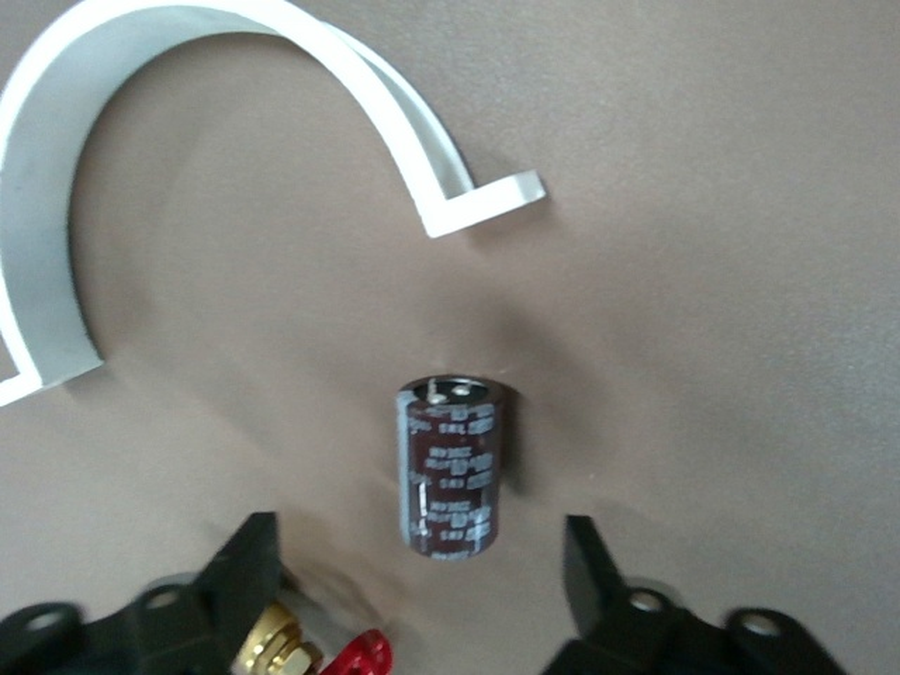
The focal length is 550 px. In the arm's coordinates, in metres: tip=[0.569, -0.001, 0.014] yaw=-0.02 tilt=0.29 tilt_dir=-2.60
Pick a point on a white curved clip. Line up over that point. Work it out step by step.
White curved clip: pixel (110, 71)
Where the gripper would land: (420, 549)
Offset right in the image ≈ -0.096 m
Offset up in the image ≈ 0.143 m
Image right, in the arm's axes = (cos(yaw), sin(yaw)) = (cos(-0.02), sin(-0.02)) = (1.000, -0.020)
Image up, in the arm's axes = (-sin(yaw), cos(yaw)) = (0.020, 1.000)
Move = offset right · image right + offset up · image up = -0.096 · (1.000, -0.020) + 0.143 · (0.020, 1.000) = (-0.093, 0.145) m
Target = tip + move = (0.569, -0.001) + (-0.093, 0.145) = (0.476, 0.144) m
Length of the move = √((-0.093)² + 0.145²) = 0.172 m
Lined up before moving (within 0.02 m)? 0.172 ≥ 0.02, so no
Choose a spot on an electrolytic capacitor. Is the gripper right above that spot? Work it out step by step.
Electrolytic capacitor: pixel (453, 464)
Where the gripper would land: (420, 549)
Offset right in the image ≈ 0.013 m
Offset up in the image ≈ 0.033 m
Image right, in the arm's axes = (cos(yaw), sin(yaw)) = (cos(-0.02), sin(-0.02)) = (1.000, -0.020)
Image up, in the arm's axes = (-sin(yaw), cos(yaw)) = (0.020, 1.000)
Move = offset right · image right + offset up · image up = 0.013 · (1.000, -0.020) + 0.033 · (0.020, 1.000) = (0.014, 0.033) m
Target = tip + move = (0.569, -0.001) + (0.014, 0.033) = (0.583, 0.032) m
Length of the move = √(0.014² + 0.033²) = 0.036 m
Lined up (within 0.02 m)? 0.036 ≥ 0.02, so no
